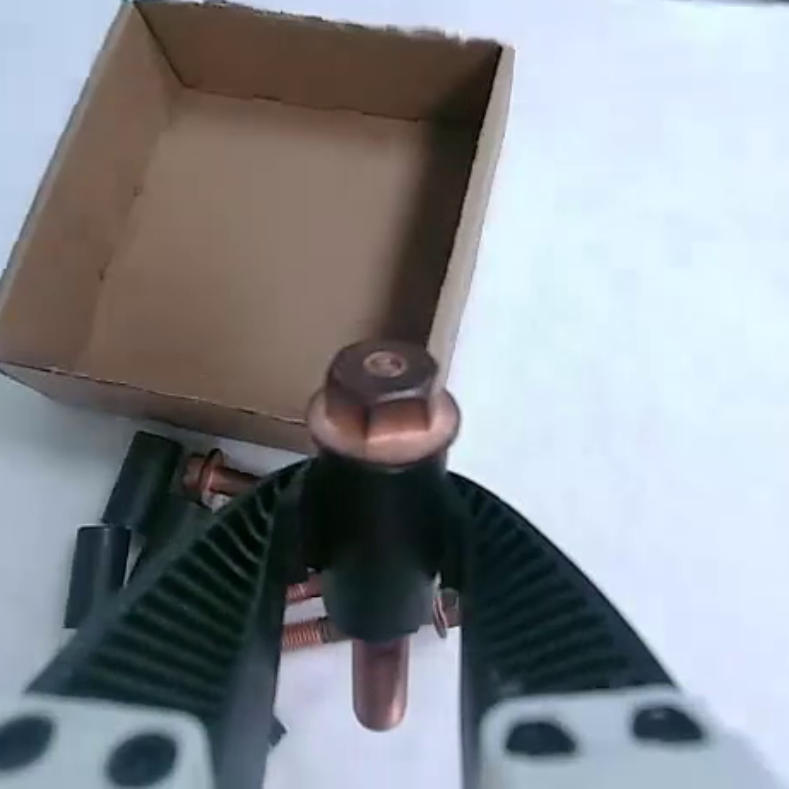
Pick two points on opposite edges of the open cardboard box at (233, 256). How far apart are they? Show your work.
Physical span ~ 15.7 cm
Endpoints: (196, 429), (287, 16)
Span in pixels = sqrt((287 - 196)**2 + (429 - 16)**2) = 423 px
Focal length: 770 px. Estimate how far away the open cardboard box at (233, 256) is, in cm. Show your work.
Distance = focal length * physical span / span in pixels = 770 * 15.7 / 423 = 28.6 cm
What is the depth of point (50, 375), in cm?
25.4
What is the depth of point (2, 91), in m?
0.353
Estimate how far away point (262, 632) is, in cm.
10.1
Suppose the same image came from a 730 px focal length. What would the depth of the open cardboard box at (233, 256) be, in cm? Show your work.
Distance = focal length * physical span / span in pixels = 730 * 15.7 / 423 = 27.1 cm
